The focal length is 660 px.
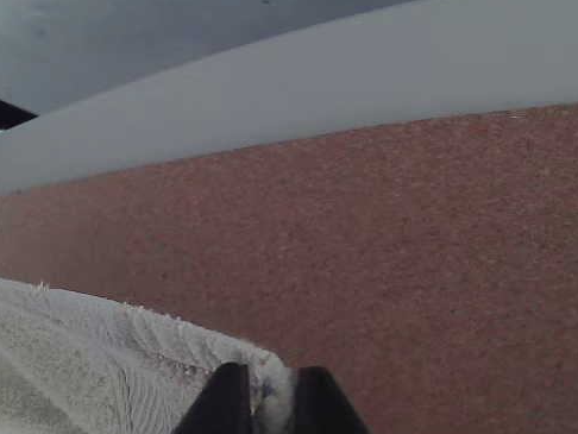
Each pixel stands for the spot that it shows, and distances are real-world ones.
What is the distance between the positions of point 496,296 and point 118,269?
181 mm

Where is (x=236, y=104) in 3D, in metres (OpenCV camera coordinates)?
(-0.024, -0.052, 0.295)

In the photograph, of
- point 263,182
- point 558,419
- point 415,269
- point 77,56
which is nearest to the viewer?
point 558,419

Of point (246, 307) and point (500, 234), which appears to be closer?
point (500, 234)

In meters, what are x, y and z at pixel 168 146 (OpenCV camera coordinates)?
(-0.059, -0.034, 0.315)

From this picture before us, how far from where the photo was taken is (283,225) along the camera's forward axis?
0.255 meters

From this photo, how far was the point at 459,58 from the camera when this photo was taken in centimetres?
23.2

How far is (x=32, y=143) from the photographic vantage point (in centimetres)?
39.8

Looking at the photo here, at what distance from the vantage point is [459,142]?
0.219 meters

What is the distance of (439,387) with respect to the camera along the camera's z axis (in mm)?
202

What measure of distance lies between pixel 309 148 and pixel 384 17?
0.210 ft

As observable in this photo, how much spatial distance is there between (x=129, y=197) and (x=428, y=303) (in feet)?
0.541

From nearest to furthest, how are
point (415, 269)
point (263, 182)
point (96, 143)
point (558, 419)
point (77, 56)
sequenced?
1. point (558, 419)
2. point (415, 269)
3. point (263, 182)
4. point (96, 143)
5. point (77, 56)

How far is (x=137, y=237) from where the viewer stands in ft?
0.990

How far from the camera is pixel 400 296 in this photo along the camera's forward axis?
0.219 meters

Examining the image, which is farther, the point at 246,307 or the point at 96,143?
the point at 96,143

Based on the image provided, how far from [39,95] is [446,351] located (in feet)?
3.096

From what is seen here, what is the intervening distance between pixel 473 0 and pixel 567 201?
92 millimetres

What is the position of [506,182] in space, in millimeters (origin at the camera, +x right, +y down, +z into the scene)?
(71, -12, 206)

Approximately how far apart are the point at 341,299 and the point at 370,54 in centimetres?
10.0

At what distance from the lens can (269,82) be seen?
0.939ft

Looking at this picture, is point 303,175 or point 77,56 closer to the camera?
point 303,175

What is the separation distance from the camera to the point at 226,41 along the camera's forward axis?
810 mm
